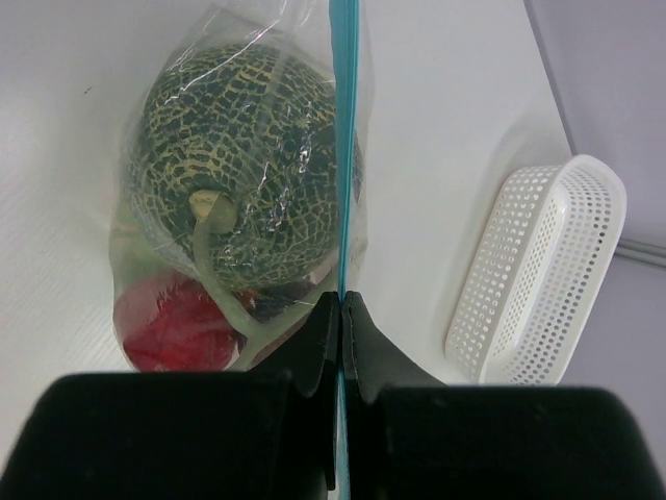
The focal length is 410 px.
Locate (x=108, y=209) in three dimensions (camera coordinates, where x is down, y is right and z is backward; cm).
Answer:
(-3.1, -17.2, -30.3)

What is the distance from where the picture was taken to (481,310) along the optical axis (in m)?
0.521

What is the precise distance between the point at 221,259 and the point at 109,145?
0.154 meters

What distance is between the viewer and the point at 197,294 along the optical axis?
211 millimetres

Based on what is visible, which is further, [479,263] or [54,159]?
[479,263]

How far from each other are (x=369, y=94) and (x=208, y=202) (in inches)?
9.81

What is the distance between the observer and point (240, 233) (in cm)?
21.7

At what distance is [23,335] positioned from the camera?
295 millimetres

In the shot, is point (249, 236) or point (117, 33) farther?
point (117, 33)

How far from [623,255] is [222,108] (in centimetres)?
83.1

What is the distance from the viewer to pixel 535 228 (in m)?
0.476

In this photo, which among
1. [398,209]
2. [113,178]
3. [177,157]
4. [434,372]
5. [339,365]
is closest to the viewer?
[339,365]

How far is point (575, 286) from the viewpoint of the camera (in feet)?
2.099

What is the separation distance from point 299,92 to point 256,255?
0.328ft

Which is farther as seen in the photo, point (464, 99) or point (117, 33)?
point (464, 99)

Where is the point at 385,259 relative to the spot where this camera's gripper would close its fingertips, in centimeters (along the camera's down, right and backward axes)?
(-0.9, 5.4, -32.4)

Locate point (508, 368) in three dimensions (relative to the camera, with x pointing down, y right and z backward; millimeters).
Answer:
(195, 283, -672)

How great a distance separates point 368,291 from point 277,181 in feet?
0.881

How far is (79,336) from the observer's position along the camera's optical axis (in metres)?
0.316

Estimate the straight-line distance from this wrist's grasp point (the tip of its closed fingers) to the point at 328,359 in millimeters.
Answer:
63

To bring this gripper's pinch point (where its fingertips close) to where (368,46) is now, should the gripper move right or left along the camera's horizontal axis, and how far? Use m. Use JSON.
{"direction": "right", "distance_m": 0.028}

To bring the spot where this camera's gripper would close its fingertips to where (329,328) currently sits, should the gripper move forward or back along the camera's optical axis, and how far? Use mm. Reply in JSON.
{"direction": "back", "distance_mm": 43}

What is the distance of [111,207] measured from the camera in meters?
0.304

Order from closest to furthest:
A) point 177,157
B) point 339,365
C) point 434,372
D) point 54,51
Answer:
point 339,365 → point 177,157 → point 54,51 → point 434,372

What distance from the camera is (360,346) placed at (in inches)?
3.67

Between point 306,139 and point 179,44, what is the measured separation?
14.7 centimetres

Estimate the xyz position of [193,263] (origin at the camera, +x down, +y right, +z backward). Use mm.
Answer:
(6, -75, -210)
